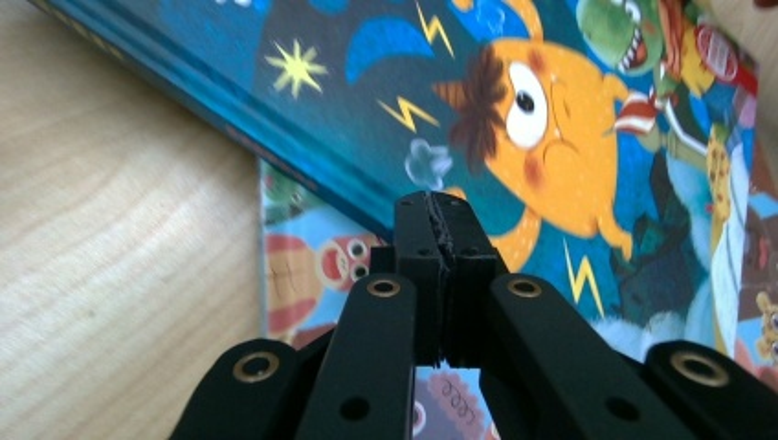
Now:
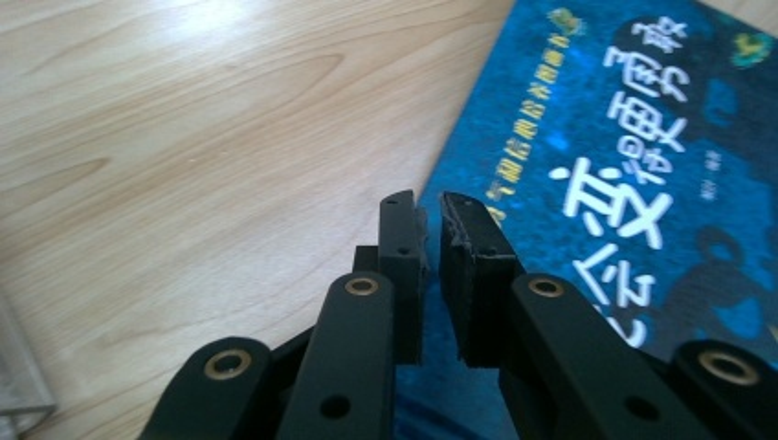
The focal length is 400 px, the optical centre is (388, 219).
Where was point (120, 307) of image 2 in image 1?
out of view
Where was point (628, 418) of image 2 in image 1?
on the gripper
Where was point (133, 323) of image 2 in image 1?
out of view
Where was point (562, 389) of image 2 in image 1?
on the gripper
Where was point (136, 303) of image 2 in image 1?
out of view
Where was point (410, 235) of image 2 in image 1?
on the gripper
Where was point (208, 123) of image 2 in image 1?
out of view
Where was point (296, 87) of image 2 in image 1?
out of view
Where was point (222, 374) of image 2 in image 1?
on the gripper
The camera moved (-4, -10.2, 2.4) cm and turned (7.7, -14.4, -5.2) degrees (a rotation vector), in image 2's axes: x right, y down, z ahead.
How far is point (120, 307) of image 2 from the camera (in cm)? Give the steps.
In image 1: out of view, so can't triangulate
Estimated depth: about 12.3 cm
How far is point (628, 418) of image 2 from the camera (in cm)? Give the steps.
In image 1: it moves with the camera, so can't triangulate
Estimated depth: about 4.5 cm
